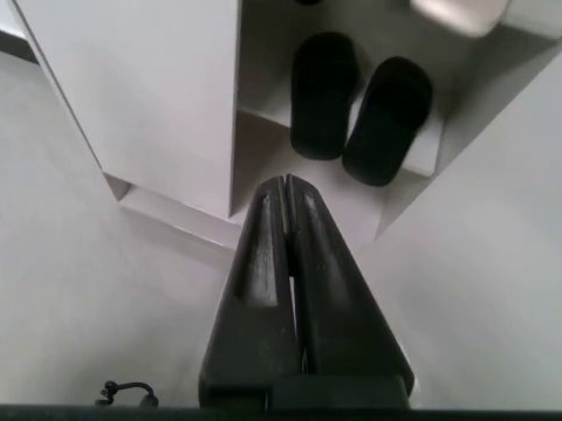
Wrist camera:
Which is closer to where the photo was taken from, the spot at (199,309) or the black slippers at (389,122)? the black slippers at (389,122)
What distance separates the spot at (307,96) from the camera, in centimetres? 51.7 centimetres
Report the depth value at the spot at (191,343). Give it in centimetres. 76.4 centimetres
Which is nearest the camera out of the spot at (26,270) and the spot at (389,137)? the spot at (389,137)
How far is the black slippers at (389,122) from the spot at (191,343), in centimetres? 56.9 centimetres
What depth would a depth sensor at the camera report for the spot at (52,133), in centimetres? 91.7 centimetres
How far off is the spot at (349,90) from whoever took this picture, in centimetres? 51.4 centimetres
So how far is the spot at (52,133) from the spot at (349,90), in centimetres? 77.7 centimetres
